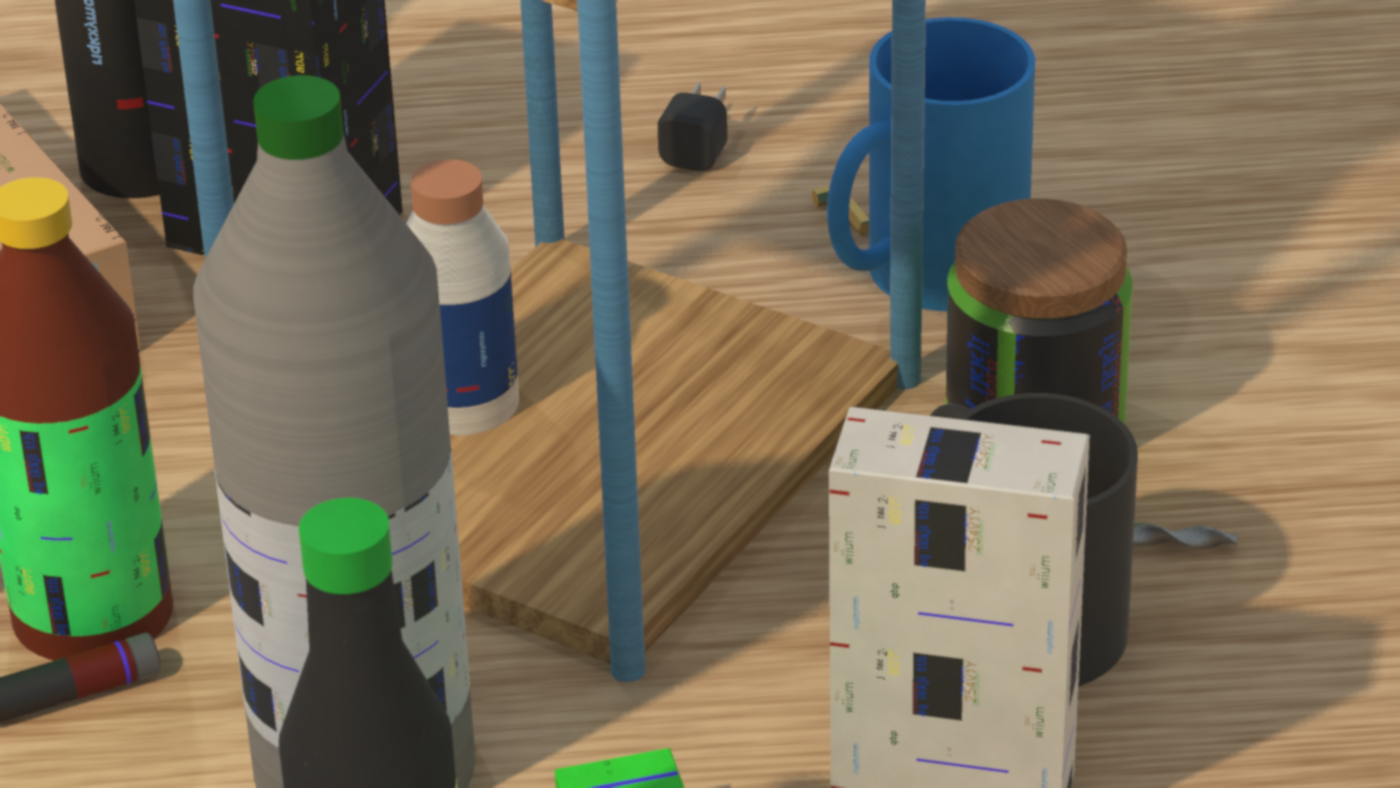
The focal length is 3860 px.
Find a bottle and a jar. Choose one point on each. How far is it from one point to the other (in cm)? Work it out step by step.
Bottle: at (72, 442), depth ≈ 151.7 cm
Jar: at (1039, 306), depth ≈ 161.2 cm
Offset across the image ≈ 39.2 cm
Depth offset = 161.2 - 151.7 = 9.5 cm
Straight-line distance = √(offset across the image² + depth offset²) = √(39.2² + 9.5²) = 40.3 cm
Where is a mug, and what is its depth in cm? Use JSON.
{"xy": [957, 146], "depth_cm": 171.4}
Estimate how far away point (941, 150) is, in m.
1.716
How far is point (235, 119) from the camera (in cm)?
176.0
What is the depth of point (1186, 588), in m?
1.605
